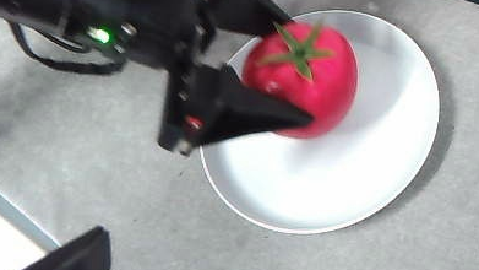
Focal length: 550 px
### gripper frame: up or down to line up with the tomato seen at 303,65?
The gripper should go down.

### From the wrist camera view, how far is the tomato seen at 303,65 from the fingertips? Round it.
It measures 23cm.

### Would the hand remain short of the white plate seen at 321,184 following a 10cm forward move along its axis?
yes

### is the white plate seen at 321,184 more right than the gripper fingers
yes

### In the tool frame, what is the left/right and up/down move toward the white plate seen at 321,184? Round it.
Move 2cm right and 12cm down.

